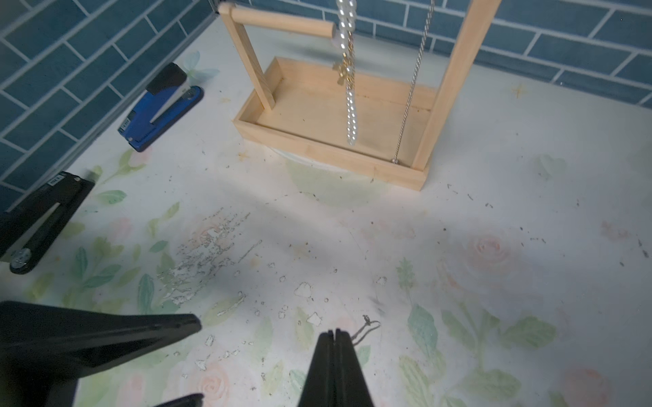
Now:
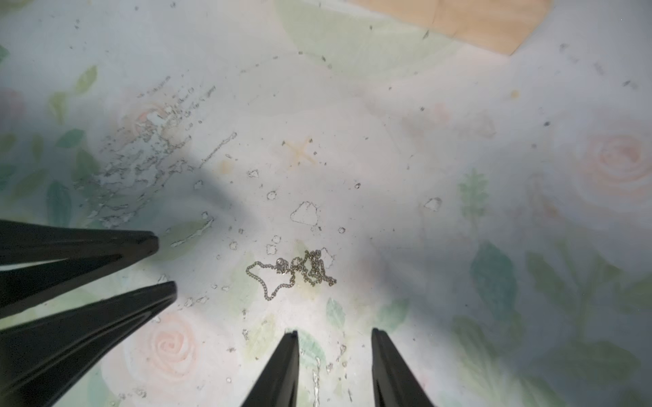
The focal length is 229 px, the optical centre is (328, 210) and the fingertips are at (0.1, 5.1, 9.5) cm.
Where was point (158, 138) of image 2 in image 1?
[213, 244]
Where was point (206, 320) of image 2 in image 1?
[237, 367]
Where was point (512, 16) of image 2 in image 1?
[412, 176]
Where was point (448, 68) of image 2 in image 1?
[385, 198]
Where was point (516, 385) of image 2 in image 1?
[444, 405]
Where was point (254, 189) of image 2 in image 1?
[272, 275]
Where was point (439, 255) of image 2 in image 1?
[387, 314]
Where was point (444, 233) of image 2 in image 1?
[389, 299]
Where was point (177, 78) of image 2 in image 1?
[227, 208]
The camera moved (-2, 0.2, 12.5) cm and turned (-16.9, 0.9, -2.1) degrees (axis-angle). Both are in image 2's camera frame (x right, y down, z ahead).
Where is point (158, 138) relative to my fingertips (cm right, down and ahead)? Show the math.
Same point in image 1: (213, 244)
Lens distortion: small
Without the rotation = (213, 244) rotated by (16.9, -0.9, 2.1) degrees = (208, 172)
Shift in x = 208 - 158 = 50 px
Pixels from centre = 208 - 328 = -120 px
Depth = (focal length × move right - pixels from centre × move ahead) / shift = (229 × (-2) - (-120) × 12.5) / 50 = (-458 - (-1500)) / 50 = 1042 / 50 = 20.8 cm
Right of the camera ≈ -15.6 cm
Down from the camera ≈ -6.2 cm
Offset = (right, down, depth) - fingertips = (-15.6, -6.2, 20.8) - (0.1, 5.1, 9.5) = (-15.7, -11.3, 11.3) cm
Between the fingers? no
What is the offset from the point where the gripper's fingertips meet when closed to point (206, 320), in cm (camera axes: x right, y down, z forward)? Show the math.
Same point in image 1: (237, 367)
Lens distortion: small, but non-square pixels can throw off triangulation
Depth by eye ≈ 18.1 cm
Right of the camera ≈ -9.7 cm
Down from the camera ≈ 8.1 cm
Offset = (right, down, depth) - fingertips = (-9.7, 8.1, 18.1) - (0.1, 5.1, 9.5) = (-9.8, 3.0, 8.6) cm
Between the fingers? no
